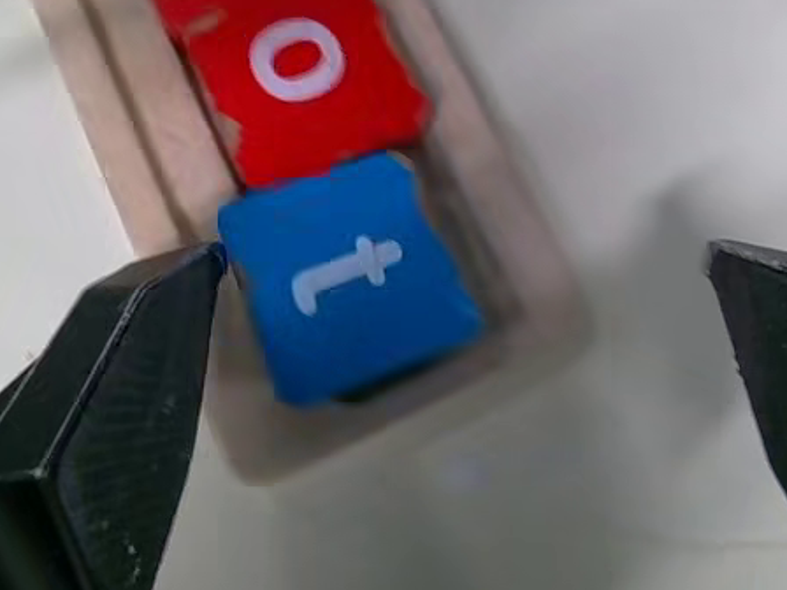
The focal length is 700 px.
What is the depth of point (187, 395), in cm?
8.5
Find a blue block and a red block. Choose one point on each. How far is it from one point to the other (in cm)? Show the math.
Blue block: at (357, 294), depth ~ 10.0 cm
Red block: at (310, 90), depth ~ 11.8 cm
Offset across the image ~ 3.3 cm
Depth offset = 11.8 - 10.0 = 1.8 cm
Straight-line distance = sqrt(offset across the image**2 + depth offset**2) = sqrt(3.3**2 + 1.8**2) = 3.8 cm
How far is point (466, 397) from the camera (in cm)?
11.9
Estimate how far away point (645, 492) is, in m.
0.12
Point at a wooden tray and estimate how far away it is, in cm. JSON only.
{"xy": [150, 134], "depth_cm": 12.3}
